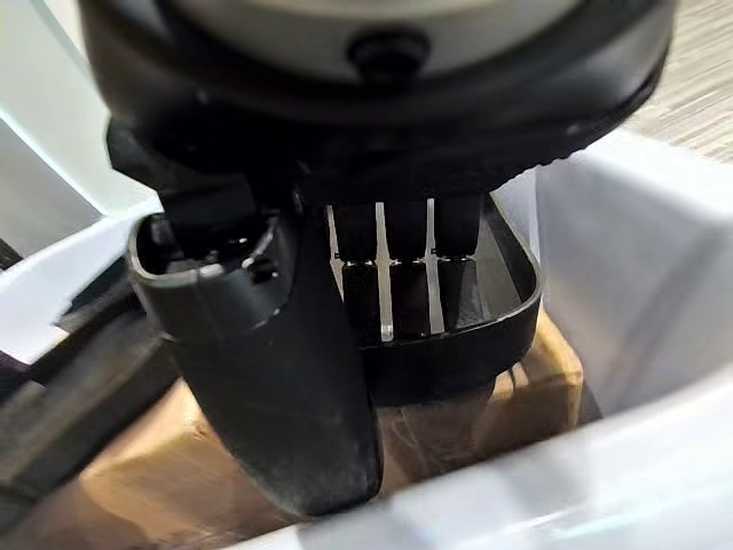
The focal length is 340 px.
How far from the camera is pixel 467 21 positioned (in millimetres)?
40

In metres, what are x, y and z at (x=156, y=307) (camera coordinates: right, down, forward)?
(-0.031, 0.003, 0.052)

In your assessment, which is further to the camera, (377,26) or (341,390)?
(341,390)

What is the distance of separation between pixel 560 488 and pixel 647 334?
3.06 inches

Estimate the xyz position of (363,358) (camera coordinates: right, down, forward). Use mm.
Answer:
(0, 17, 82)

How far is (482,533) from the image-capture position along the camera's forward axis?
77 millimetres

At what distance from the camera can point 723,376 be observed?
0.276 feet

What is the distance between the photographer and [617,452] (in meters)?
0.08

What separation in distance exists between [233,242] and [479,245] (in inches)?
3.38

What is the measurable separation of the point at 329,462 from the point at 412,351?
0.03m

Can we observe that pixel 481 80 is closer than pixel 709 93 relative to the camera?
Yes

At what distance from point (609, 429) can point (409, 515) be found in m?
0.05

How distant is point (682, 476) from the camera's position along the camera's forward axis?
0.07 meters

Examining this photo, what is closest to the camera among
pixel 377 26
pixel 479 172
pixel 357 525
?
pixel 377 26

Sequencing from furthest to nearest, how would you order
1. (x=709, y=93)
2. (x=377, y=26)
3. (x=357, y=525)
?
(x=709, y=93), (x=357, y=525), (x=377, y=26)

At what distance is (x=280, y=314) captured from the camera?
0.05 metres

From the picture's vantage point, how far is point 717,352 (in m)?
0.10

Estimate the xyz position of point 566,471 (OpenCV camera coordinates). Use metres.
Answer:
(0.047, 0.043, 0.080)

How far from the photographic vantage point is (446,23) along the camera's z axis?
0.04 m

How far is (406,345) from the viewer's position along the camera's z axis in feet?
0.27

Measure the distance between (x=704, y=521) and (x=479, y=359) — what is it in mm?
60

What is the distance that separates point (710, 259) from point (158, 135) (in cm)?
13.6

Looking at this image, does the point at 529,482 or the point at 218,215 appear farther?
the point at 529,482
